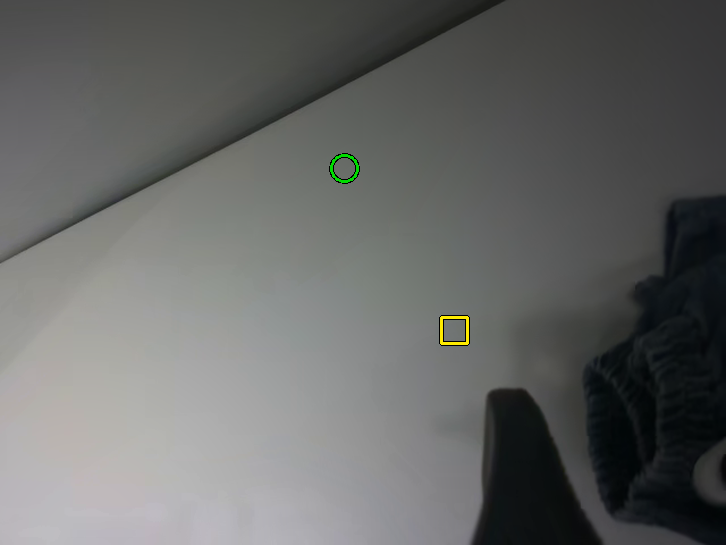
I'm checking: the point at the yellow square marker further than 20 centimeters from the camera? yep
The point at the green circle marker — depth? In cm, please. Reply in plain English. It's 54.5 centimeters away.
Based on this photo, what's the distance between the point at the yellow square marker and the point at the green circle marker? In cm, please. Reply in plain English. I'd say 16.1 centimeters.
